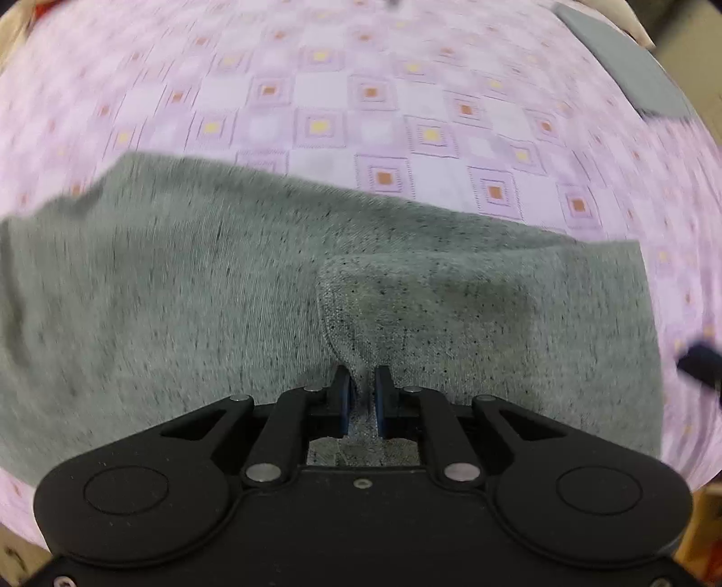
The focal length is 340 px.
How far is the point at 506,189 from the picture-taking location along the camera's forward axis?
219 millimetres

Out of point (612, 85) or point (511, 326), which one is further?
point (612, 85)

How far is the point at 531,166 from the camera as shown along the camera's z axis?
0.755 ft

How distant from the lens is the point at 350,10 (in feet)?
0.859

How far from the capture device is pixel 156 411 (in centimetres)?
13.5

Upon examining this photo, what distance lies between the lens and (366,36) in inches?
9.70

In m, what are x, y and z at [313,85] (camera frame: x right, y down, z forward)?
(-0.041, -0.168, 0.223)

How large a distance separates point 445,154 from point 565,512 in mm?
226

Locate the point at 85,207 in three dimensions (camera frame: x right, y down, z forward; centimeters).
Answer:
(-17.4, -5.8, 15.0)

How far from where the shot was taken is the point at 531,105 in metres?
0.252

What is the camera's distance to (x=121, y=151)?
0.577ft

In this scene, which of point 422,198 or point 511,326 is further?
point 422,198

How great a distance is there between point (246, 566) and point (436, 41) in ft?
1.247

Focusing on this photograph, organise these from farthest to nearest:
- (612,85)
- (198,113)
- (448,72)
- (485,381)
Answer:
(612,85) > (448,72) > (198,113) > (485,381)

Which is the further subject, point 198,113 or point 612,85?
point 612,85

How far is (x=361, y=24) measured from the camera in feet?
0.822

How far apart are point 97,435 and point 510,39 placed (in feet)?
1.684

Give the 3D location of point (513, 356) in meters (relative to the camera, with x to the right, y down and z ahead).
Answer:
(0.071, 0.027, 0.151)

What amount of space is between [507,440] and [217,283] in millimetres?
140

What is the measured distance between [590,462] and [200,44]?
0.381 m

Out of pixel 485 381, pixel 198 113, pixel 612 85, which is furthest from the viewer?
pixel 612 85

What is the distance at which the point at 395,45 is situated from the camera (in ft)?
0.812

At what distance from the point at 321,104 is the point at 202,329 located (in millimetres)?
180
